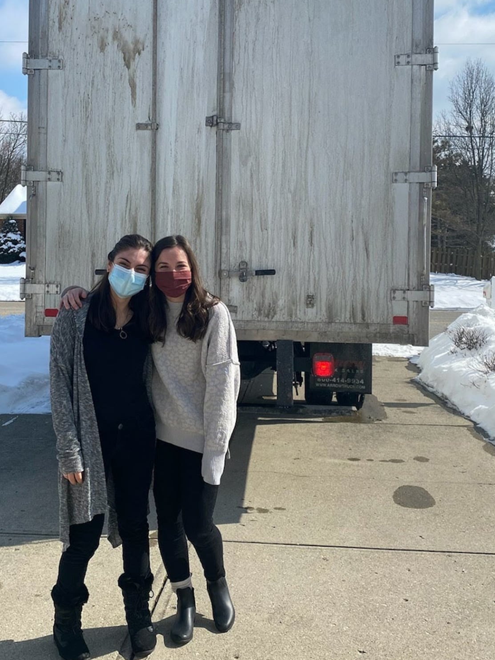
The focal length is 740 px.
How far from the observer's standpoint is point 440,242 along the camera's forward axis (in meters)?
40.0

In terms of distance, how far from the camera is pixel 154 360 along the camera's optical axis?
310 centimetres

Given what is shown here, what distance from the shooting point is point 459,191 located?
118 feet

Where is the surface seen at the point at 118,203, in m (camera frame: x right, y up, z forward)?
(-0.88, 0.86, 4.96)

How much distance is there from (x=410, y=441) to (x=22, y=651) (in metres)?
4.30

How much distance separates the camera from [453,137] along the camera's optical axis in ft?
109

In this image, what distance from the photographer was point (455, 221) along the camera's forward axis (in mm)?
35800

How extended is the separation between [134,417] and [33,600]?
1187 mm

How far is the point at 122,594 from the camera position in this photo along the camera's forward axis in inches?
131

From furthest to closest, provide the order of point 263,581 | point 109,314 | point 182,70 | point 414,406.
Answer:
point 414,406 > point 182,70 > point 263,581 > point 109,314

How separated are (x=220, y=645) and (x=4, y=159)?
55.5 metres

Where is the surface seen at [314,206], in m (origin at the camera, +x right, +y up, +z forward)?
(0.45, 0.83, 4.90)

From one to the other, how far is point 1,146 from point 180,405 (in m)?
55.3

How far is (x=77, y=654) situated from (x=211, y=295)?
1521 mm

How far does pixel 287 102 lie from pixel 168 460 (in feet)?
8.99

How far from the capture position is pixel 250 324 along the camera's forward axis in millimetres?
4994

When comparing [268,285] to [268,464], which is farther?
[268,464]

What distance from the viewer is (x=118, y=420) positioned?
2.99 m

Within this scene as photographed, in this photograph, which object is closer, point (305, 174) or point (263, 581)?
point (263, 581)

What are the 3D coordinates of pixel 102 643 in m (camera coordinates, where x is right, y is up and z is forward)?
(-0.61, -1.30, 3.14)

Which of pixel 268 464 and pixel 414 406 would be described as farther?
pixel 414 406

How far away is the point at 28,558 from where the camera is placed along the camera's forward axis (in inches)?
156

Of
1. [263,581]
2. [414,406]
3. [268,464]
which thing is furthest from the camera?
[414,406]
